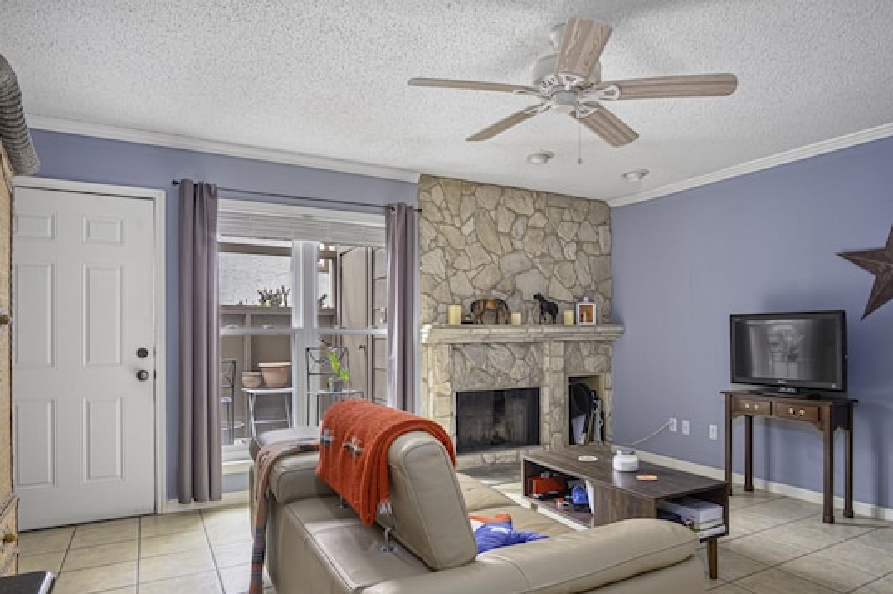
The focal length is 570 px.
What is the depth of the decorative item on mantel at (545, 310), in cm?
536.3
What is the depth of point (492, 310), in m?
5.000
